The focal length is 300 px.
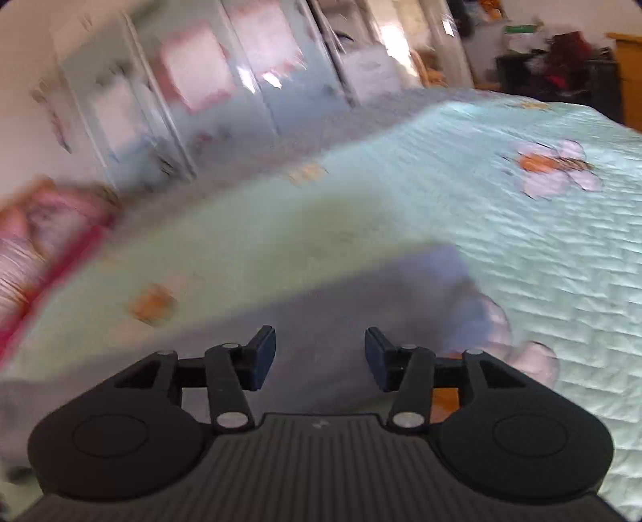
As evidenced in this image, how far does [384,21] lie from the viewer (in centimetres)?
208.3

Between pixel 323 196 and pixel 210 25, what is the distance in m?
1.982

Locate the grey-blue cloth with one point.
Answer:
(329, 289)

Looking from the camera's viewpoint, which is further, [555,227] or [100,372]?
[100,372]

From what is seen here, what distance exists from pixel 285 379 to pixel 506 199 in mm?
270

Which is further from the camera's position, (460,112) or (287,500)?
(460,112)

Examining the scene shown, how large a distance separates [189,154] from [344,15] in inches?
65.04

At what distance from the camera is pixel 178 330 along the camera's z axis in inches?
11.61

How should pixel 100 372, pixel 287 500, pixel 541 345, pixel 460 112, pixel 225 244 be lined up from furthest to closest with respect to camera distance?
pixel 460 112
pixel 225 244
pixel 100 372
pixel 541 345
pixel 287 500

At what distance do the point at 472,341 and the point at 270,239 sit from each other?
291 mm

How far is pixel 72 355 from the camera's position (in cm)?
34.3

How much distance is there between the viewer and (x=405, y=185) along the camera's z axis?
1.238 ft

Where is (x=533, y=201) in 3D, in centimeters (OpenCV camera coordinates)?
(21.3, -6.1, 24.6)

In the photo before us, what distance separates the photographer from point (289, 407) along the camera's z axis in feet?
0.564

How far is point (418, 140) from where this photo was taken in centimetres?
51.5

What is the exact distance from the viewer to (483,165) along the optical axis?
0.345 m

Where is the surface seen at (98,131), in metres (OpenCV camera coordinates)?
(-1.746, -1.013, 1.680)

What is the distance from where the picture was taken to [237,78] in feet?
5.616
